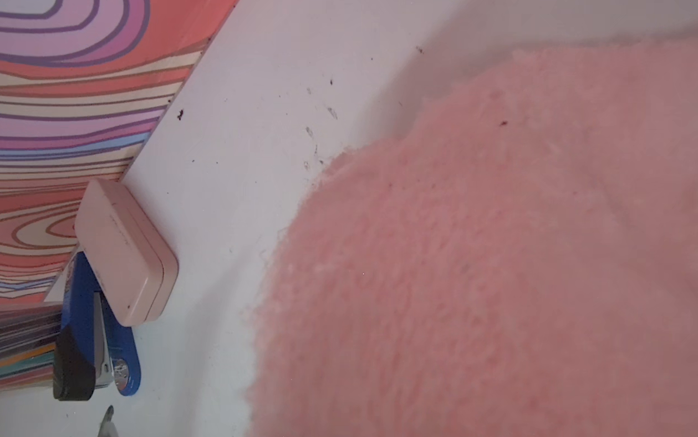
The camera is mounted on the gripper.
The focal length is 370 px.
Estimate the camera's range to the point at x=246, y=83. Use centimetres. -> Around 34.8cm.
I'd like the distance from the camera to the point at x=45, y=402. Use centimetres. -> Around 54.8cm.
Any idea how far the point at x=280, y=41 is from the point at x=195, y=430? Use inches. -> Around 12.6in.
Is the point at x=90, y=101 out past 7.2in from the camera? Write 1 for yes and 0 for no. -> 1
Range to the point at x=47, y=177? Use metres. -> Around 0.477m.
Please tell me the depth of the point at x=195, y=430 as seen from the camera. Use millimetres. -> Around 341mm.
